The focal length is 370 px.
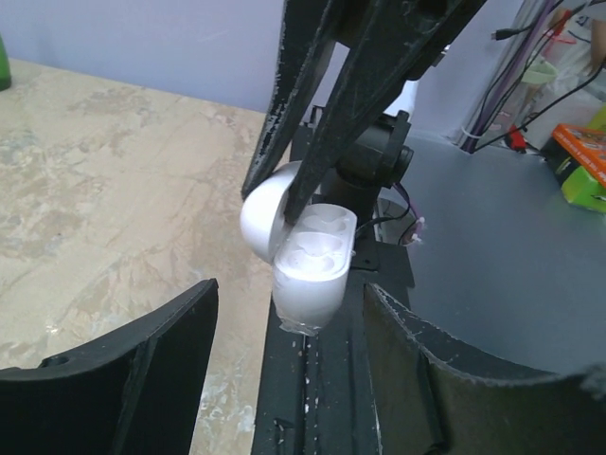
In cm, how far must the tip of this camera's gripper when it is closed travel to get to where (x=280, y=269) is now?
3.9

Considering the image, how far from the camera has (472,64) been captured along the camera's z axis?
2.079 feet

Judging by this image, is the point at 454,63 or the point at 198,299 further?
the point at 454,63

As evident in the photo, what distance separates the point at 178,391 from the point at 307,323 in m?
0.042

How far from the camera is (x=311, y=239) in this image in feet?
0.427

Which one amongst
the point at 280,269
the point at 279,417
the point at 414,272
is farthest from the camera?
the point at 414,272

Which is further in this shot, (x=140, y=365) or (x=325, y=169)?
(x=325, y=169)

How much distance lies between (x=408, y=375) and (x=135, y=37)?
2.358 ft

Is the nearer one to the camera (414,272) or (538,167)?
(414,272)

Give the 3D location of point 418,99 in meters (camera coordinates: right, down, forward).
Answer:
(0.203, -0.243, 0.678)

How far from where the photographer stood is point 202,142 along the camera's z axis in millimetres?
552

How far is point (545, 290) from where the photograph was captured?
0.471m

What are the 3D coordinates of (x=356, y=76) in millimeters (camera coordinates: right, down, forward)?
(13, -44, 104)

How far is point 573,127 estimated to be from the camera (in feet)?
2.333

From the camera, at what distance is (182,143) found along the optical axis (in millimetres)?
541

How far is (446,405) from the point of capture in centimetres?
6.2

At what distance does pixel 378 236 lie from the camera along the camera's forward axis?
1.564 feet

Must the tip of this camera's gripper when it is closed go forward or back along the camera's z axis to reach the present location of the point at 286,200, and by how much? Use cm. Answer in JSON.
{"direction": "back", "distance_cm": 2.1}

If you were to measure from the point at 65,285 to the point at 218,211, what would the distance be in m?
0.178

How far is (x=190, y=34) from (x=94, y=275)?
45.2 centimetres

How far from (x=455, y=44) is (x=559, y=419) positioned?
696 mm

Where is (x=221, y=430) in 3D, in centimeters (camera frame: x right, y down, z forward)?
(-6.8, 15.5, 28.4)

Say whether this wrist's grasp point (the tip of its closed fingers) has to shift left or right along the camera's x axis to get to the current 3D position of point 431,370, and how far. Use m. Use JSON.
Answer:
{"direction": "right", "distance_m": 0.032}

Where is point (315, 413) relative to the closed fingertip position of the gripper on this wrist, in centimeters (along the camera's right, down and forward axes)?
(1.4, 12.8, 15.8)

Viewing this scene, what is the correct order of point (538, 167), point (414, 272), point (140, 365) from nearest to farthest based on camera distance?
point (140, 365)
point (414, 272)
point (538, 167)

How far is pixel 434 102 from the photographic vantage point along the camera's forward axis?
26.89 inches

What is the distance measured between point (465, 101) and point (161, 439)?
0.731 m
